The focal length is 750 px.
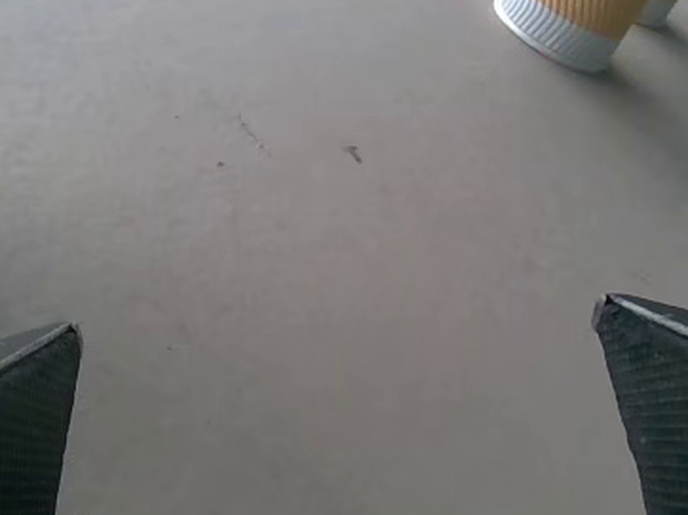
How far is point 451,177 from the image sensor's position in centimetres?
27.5

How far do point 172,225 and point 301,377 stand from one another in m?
0.05

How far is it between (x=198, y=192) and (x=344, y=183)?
0.176 ft

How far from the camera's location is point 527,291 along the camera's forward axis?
245mm

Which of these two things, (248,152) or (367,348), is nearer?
(367,348)

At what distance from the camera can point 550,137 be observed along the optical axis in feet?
1.10

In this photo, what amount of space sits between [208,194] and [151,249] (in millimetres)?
31

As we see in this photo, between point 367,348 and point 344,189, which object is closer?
point 367,348

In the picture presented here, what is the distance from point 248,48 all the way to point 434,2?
0.15 m

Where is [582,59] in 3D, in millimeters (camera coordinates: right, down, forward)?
(121, -101, 404)

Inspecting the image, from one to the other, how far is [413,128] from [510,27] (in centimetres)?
15.2

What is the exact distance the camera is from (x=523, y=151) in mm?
316

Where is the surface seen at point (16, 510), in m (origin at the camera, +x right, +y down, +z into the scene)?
(-0.034, 0.026, 0.074)

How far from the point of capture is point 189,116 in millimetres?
230

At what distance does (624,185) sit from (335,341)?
0.19 meters

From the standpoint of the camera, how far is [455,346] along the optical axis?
0.21 m

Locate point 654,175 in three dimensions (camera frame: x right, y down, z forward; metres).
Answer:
(0.139, -0.037, 0.356)

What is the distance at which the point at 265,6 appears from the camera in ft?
1.00

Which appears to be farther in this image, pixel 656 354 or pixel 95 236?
pixel 95 236

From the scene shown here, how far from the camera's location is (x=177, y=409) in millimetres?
155

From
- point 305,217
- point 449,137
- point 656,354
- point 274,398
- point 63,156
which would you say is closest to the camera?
point 656,354

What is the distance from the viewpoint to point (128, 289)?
0.17 metres

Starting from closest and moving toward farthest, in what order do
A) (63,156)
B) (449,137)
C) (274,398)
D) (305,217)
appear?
(274,398) → (63,156) → (305,217) → (449,137)
